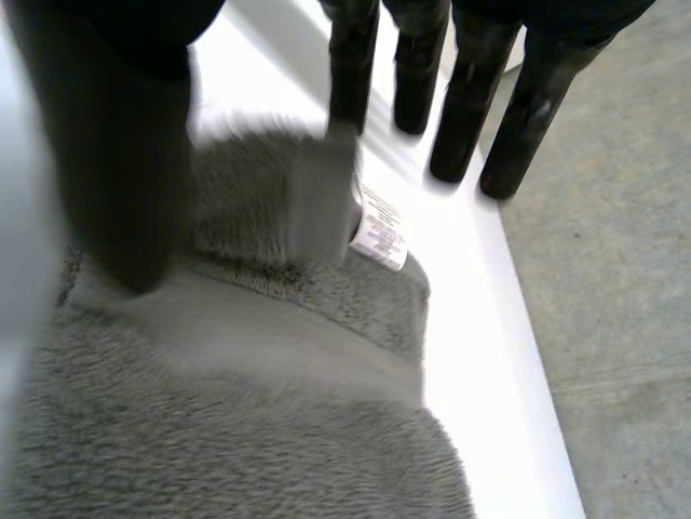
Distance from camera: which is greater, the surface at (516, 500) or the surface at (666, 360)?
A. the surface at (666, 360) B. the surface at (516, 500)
A. the surface at (666, 360)
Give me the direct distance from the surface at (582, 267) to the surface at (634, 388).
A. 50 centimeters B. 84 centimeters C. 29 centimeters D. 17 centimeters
D. 17 centimeters
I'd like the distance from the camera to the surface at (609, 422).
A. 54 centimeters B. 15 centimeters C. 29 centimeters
A. 54 centimeters
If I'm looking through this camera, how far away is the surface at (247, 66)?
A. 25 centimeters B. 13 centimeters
A. 25 centimeters
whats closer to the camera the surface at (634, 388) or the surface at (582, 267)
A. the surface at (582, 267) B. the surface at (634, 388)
B. the surface at (634, 388)
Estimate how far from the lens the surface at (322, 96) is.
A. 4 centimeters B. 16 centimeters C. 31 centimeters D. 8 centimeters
C. 31 centimeters
